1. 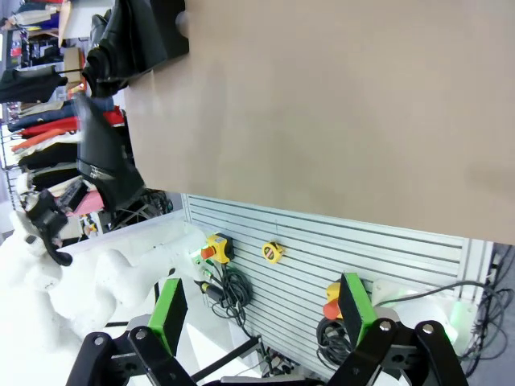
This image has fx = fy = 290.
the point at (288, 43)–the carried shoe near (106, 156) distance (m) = 0.39
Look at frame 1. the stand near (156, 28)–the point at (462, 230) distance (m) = 0.72
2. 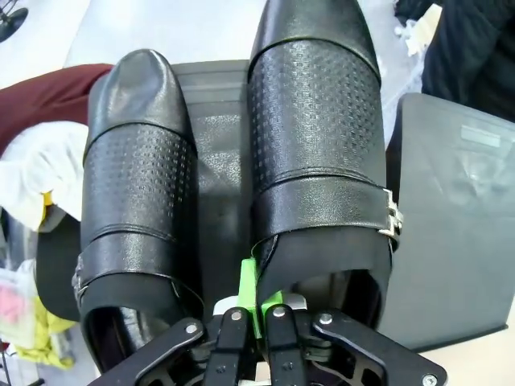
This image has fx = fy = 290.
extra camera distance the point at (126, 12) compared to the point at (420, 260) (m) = 1.12
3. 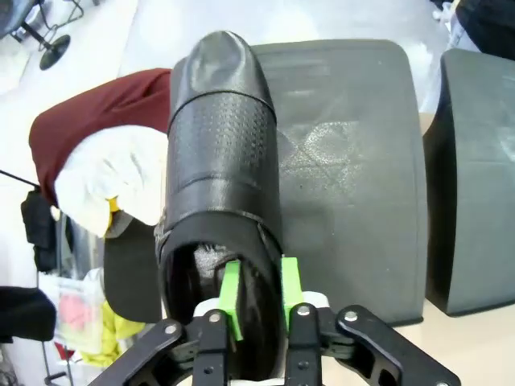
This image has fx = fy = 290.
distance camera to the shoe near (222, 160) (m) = 0.16
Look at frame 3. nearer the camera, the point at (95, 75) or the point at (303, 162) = point at (303, 162)
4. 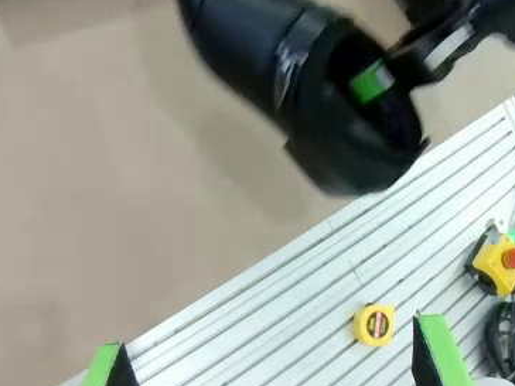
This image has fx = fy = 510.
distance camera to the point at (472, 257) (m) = 0.82
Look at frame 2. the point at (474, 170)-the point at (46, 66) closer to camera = point at (474, 170)
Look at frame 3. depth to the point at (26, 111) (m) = 1.65
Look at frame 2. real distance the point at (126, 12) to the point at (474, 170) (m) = 1.83
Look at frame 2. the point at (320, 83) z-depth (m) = 0.15
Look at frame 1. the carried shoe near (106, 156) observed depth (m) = 0.50
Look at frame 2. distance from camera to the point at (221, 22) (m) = 1.35
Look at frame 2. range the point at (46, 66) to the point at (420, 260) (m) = 1.93
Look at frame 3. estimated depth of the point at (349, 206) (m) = 0.22
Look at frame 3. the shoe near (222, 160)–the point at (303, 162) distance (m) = 0.08
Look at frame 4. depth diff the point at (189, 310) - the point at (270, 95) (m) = 0.25
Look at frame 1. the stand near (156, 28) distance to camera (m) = 0.57
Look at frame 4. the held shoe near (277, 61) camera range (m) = 0.36
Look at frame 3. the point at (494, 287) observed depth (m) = 0.21
